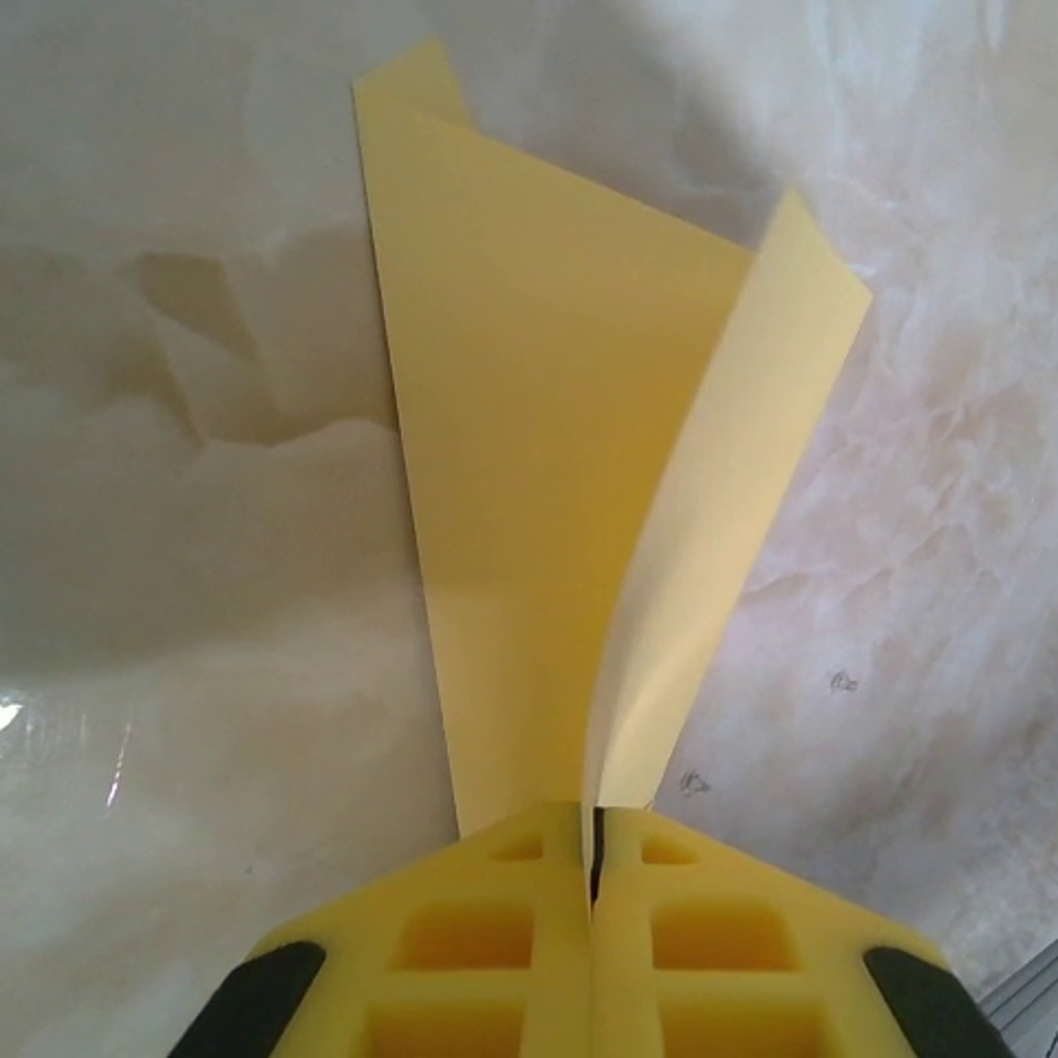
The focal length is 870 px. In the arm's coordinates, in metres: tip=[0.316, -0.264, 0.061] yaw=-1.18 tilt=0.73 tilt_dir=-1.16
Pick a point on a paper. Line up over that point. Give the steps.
Paper: pixel (613, 380)
Where the gripper would land: (380, 669)
Gap right in the picture ≈ 0.036 m
Gap up in the picture ≈ 0.038 m
Picture right, in the arm's axes = (cos(yaw), sin(yaw)) = (cos(-1.18), sin(-1.18)) = (0.381, -0.925)
Picture up, in the arm's axes = (-sin(yaw), cos(yaw)) = (0.925, 0.381)
Move = gap right × picture right + gap up × picture up = 0.036 × (0.381, -0.925) + 0.038 × (0.925, 0.381) = (0.049, -0.019) m
Target = tip + move = (0.316, -0.264) + (0.049, -0.019) = (0.365, -0.283) m
Length of the move = √(0.049² + (-0.019)²) = 0.053 m
Lined up to begin with (within 0.02 m)? 0.053 ≥ 0.02, so no
